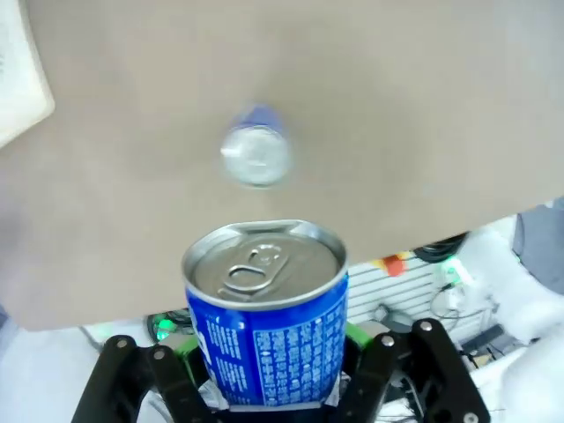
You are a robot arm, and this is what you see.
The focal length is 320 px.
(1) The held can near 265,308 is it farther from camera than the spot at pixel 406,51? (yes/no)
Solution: no
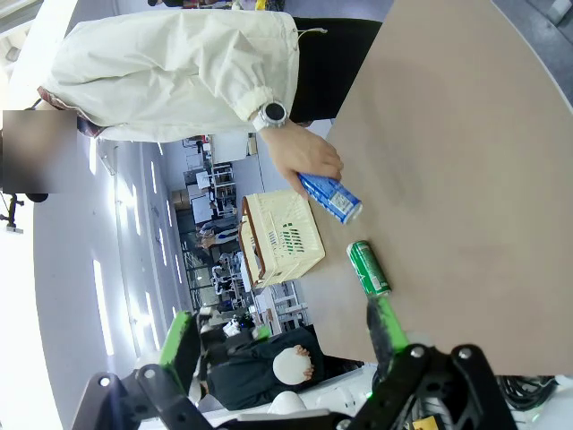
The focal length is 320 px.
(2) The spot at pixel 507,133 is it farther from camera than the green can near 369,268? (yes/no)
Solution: no
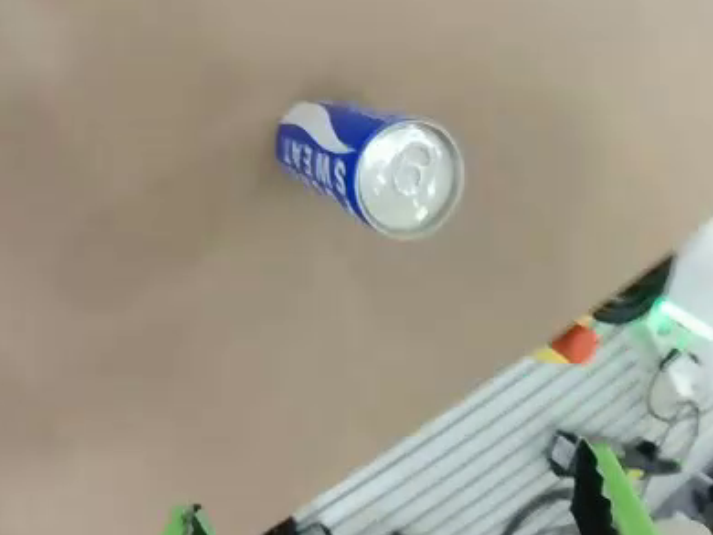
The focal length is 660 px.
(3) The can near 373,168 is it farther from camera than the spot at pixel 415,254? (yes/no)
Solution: no
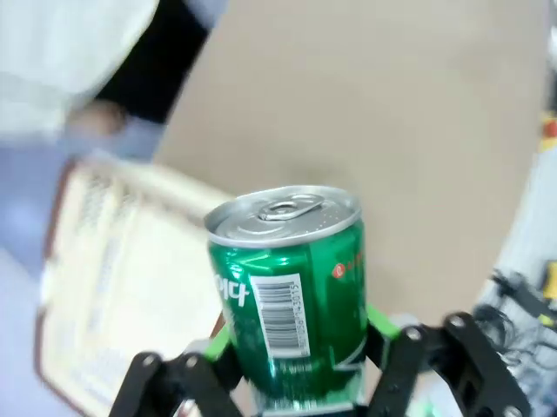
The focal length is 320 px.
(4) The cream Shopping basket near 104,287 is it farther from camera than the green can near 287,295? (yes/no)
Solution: yes
